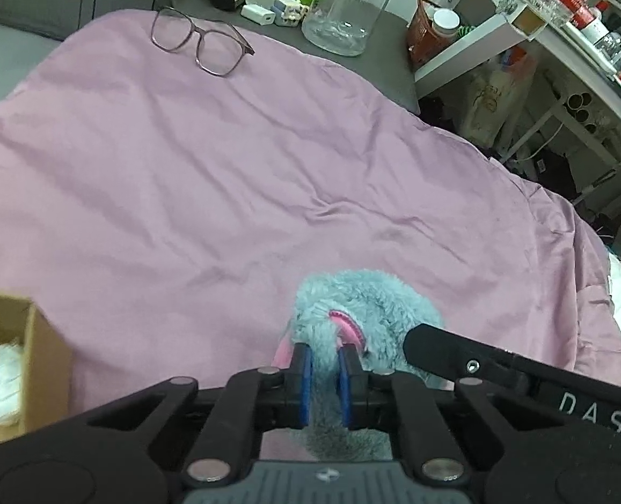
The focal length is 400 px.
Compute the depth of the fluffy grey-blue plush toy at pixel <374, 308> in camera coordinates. 162 mm or so.
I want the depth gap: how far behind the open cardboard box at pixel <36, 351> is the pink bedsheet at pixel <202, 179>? Around 190 mm deeper.
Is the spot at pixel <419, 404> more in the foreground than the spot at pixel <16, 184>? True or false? True
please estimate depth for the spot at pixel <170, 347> Estimated at 260 mm.
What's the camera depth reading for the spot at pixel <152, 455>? Depth: 64 mm.
